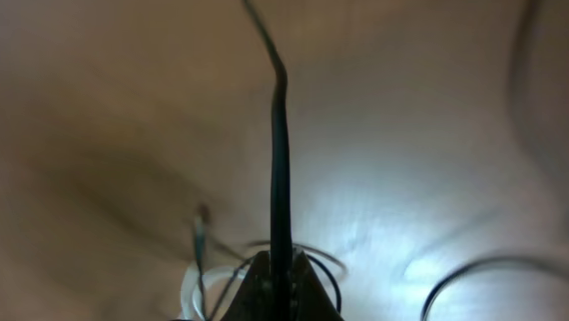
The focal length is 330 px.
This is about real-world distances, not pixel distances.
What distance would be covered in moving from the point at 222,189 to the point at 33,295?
367 millimetres

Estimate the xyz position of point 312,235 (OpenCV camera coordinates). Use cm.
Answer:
(2.8, 7.4, 32.1)

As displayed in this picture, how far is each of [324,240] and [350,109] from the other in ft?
0.423

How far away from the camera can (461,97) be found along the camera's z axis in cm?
26.0

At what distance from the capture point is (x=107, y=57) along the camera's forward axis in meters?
0.330

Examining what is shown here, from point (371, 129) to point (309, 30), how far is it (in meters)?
0.099

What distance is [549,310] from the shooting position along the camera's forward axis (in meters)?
0.283

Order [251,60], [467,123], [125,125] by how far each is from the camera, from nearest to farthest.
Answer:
1. [467,123]
2. [251,60]
3. [125,125]

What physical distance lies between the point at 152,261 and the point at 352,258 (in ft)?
0.775

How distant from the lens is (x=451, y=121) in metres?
0.266

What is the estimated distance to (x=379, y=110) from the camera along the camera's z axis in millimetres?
278

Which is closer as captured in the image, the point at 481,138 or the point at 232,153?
the point at 481,138

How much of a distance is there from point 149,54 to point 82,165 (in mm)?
162

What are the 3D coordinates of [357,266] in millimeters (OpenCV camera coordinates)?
(72, 104, 318)

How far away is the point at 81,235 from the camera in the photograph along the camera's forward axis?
401mm

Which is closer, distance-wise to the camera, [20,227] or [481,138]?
[481,138]

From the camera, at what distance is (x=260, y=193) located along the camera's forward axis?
324 millimetres

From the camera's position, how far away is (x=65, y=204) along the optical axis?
39.4cm

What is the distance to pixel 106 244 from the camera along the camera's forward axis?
39.4 cm

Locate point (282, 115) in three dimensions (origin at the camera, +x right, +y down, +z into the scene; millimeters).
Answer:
(-2, -41, 299)

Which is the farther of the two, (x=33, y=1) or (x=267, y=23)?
(x=33, y=1)

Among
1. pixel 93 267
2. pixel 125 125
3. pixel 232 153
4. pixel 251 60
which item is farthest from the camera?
pixel 93 267

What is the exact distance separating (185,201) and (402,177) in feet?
0.730
